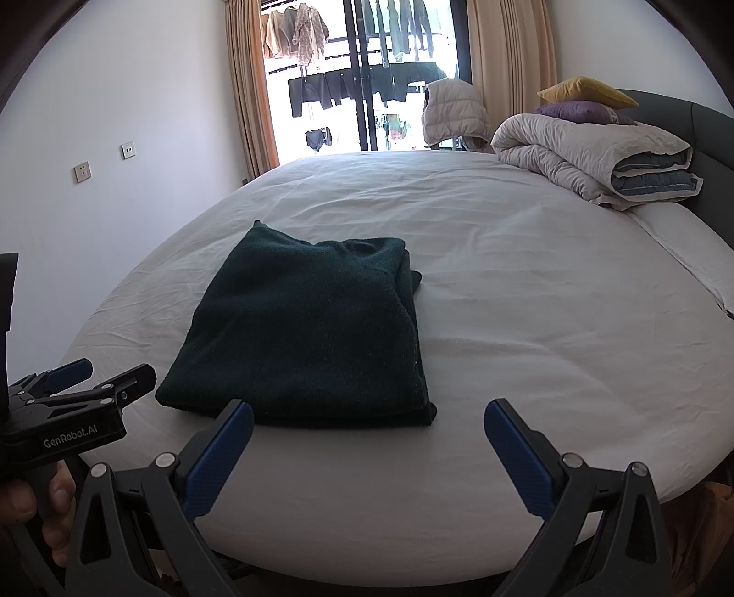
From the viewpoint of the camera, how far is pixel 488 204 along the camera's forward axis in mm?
604

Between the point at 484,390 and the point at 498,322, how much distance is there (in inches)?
3.73

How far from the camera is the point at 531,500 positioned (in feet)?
0.219

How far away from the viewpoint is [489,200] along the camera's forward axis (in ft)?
2.058

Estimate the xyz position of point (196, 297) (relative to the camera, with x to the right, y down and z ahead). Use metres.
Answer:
(-0.251, -0.033, 0.362)

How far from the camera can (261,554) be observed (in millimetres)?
131

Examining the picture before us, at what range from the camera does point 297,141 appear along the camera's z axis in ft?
11.164

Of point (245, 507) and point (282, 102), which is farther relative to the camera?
point (282, 102)

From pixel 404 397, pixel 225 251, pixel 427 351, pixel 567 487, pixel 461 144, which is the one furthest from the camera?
pixel 461 144

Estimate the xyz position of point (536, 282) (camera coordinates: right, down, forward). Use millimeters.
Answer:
(231, -52, 338)

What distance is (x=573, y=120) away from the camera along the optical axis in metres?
0.749

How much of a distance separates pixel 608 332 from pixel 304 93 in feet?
14.166

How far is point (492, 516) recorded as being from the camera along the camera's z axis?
14.1 centimetres

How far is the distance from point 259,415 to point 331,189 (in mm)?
711

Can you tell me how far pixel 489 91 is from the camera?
5.716 ft

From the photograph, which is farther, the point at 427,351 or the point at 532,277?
the point at 532,277

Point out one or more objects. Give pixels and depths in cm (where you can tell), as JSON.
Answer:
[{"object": "chair", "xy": [454, 115], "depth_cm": 178.6}, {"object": "yellow pillow", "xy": [583, 92]}, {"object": "dark headboard", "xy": [716, 133]}, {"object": "rolled grey duvet", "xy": [597, 161]}]

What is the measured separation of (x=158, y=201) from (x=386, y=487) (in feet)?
6.192
